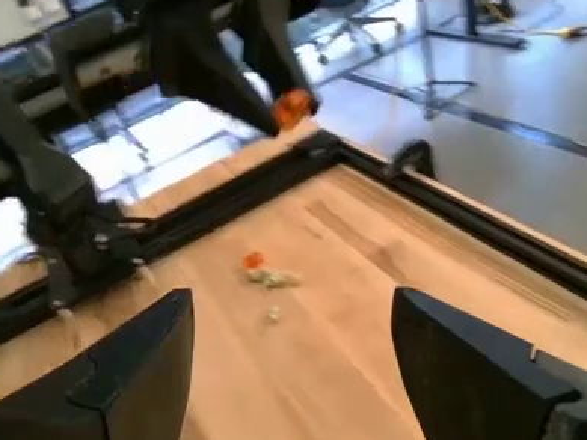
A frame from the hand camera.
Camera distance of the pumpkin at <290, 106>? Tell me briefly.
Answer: Measured from the camera, the pumpkin at <290, 106> is 0.260 m away.
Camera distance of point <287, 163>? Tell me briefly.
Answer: Measured from the camera, point <287, 163> is 0.709 m away.
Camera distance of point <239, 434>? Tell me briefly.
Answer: Measured from the camera, point <239, 434> is 0.390 m away.
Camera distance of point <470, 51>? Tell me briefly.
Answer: Measured from the camera, point <470, 51> is 3.008 m away.
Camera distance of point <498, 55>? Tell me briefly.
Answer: Measured from the camera, point <498, 55> is 2.887 m away.
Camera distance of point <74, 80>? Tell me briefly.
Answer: Measured from the camera, point <74, 80> is 0.248 m away.
